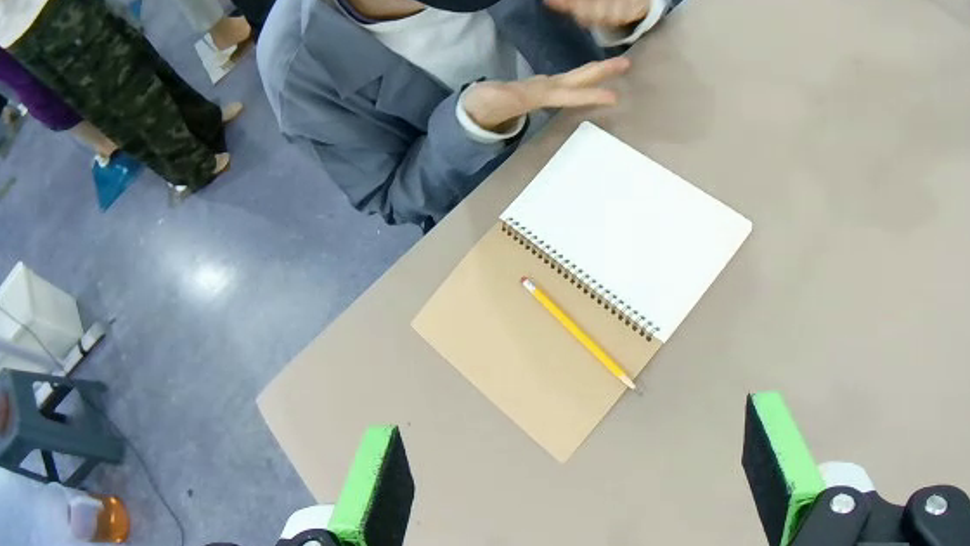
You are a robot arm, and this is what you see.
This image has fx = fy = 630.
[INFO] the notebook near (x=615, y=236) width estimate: 28.1 cm
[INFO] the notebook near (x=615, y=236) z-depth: 59.4 cm
